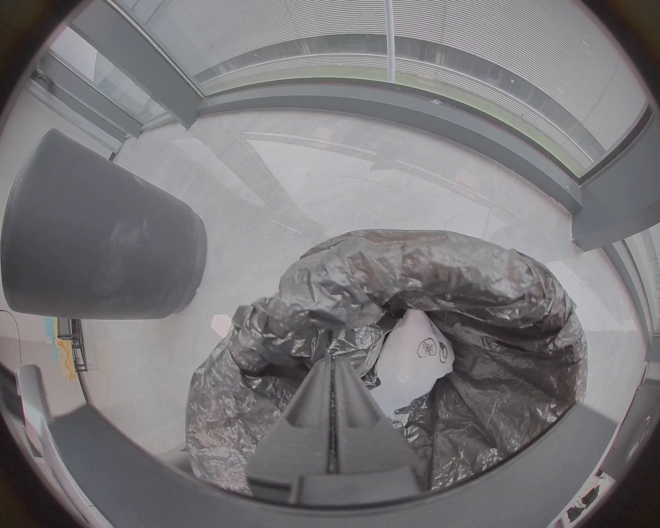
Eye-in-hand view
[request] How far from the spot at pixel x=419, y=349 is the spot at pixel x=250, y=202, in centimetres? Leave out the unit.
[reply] 41.5
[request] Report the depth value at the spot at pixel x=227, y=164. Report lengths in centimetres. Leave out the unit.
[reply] 42.6
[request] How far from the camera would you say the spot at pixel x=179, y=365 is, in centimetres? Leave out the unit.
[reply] 36.3
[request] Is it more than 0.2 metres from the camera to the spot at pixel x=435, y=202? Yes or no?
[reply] yes
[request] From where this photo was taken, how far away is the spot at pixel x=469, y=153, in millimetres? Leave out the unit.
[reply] 291
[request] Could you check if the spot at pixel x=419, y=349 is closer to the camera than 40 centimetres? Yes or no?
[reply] yes
